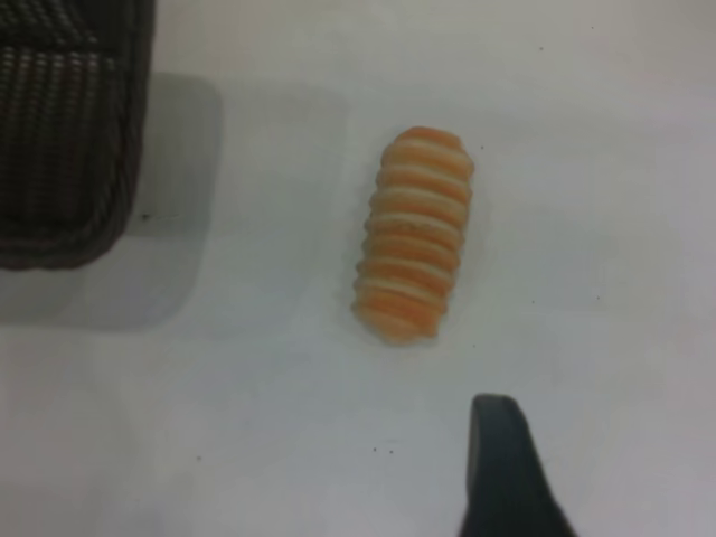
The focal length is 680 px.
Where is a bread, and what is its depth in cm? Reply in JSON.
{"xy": [413, 248], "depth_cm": 41.2}
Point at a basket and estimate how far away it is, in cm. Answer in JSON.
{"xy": [67, 123], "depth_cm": 48.4}
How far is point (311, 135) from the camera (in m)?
0.502
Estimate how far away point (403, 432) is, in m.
0.414
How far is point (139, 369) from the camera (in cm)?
44.0
